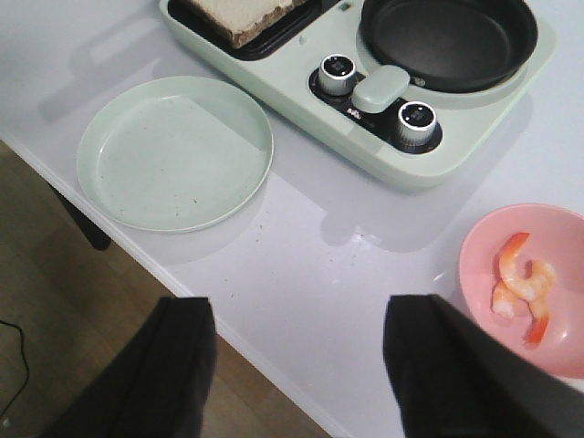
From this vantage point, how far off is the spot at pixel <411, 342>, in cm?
9.4cm from the camera.

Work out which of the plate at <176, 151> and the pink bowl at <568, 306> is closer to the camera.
The pink bowl is closest.

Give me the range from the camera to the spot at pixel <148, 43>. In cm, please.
Roughly 54.2cm from the viewpoint.

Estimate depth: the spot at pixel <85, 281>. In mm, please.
Roughly 1285mm.

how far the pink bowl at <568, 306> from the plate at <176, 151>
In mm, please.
Close to 371mm.

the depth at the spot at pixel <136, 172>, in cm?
It's about 43.8cm away.

